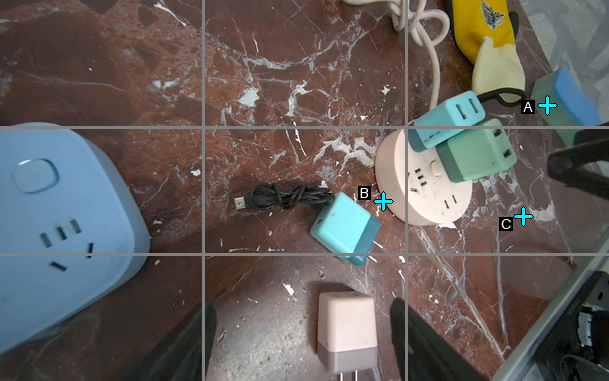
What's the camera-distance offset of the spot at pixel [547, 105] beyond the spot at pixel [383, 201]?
12.2 cm
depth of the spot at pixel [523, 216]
28.9 cm
